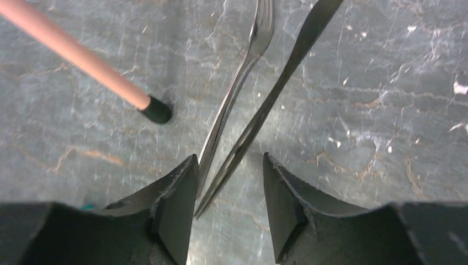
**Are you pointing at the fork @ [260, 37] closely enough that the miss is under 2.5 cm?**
no

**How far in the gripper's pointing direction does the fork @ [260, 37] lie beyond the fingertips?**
9.1 cm

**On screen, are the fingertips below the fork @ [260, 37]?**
yes

